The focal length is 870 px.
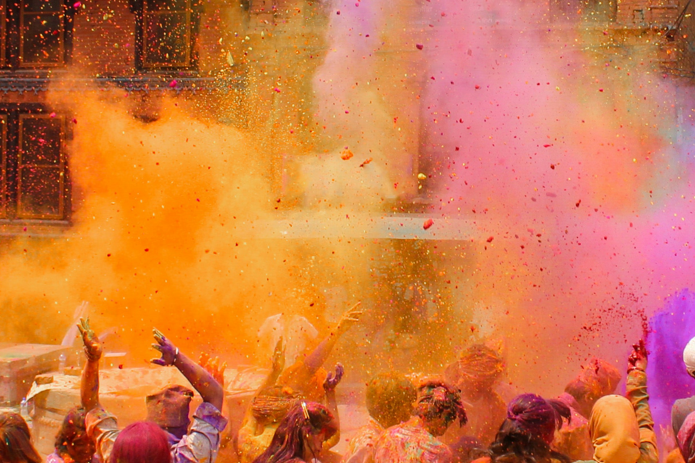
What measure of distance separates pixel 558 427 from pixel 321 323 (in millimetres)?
6736

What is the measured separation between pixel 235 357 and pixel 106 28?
24.8ft

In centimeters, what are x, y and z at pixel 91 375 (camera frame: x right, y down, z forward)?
(-126, 71, 442)

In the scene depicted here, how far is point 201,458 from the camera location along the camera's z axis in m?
3.97

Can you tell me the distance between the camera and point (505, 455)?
371 cm

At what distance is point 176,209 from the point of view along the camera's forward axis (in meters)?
13.0

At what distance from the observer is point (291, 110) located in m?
14.9

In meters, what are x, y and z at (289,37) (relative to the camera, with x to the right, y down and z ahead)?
(-0.98, -3.31, 15.07)

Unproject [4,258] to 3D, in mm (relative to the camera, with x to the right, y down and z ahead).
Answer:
(-6106, 493, 16158)

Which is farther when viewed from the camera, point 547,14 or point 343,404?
point 547,14

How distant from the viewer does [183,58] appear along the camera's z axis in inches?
634

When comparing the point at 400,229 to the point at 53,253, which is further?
the point at 53,253

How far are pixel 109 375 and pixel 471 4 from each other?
344 inches

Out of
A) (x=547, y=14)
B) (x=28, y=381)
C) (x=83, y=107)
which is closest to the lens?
(x=28, y=381)

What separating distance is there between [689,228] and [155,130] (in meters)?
8.93

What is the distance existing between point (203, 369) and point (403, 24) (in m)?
10.9

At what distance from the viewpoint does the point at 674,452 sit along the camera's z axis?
3823mm

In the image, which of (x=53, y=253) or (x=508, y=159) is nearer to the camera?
(x=508, y=159)

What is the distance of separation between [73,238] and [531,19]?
8748 millimetres

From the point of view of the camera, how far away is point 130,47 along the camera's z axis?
16348 millimetres

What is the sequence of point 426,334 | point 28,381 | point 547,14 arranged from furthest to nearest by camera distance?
point 547,14
point 426,334
point 28,381

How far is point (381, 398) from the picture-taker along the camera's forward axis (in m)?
4.48

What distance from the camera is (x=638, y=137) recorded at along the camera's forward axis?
1289cm
